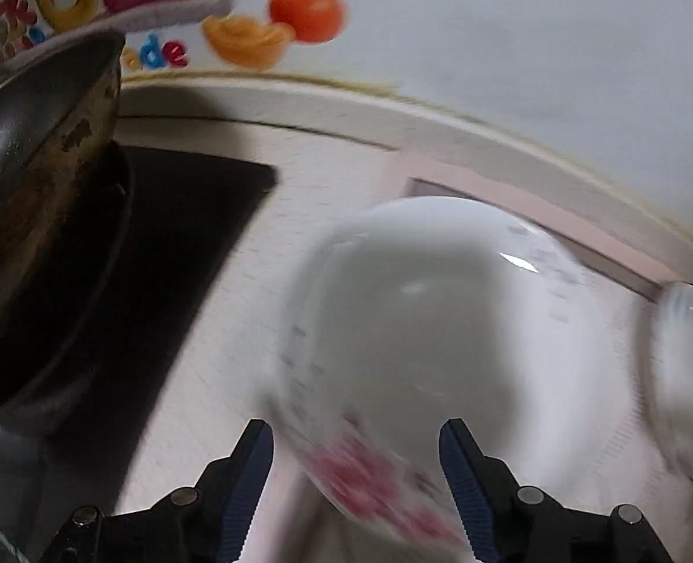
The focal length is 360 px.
Question: Distance from camera to the table at x=247, y=310: does it exceed 50 centimetres? (yes/no)
Answer: no

Question: which is deeper point x=481, y=376 or the black stove at x=189, y=216
Reply in plain English.
Answer: Of point x=481, y=376 and the black stove at x=189, y=216, the one with the larger depth is the black stove at x=189, y=216.

Question: Let me know the depth of point x=160, y=362. Use centimetres. Reply in plain English.
Answer: The depth at point x=160, y=362 is 21.9 centimetres.

Question: Is it point x=543, y=176 or the pink plate at x=434, y=356 that's closer to the camera? Reply in plain English.
Answer: Between point x=543, y=176 and the pink plate at x=434, y=356, the lens is nearest to the pink plate at x=434, y=356.

Question: How far off is point x=158, y=76 from whoever took this picture? Use centimetres. Reply in plain English.
Answer: The camera is separated from point x=158, y=76 by 32.8 centimetres.

Question: I want to know how far point x=604, y=117 is from the camera. Use centimetres. Reply in plain English.
Answer: The camera sees point x=604, y=117 at a depth of 21.1 centimetres.

Question: Camera distance of point x=374, y=163? Use centimetres. Reply in plain English.
Answer: The distance from the camera to point x=374, y=163 is 30.4 centimetres.

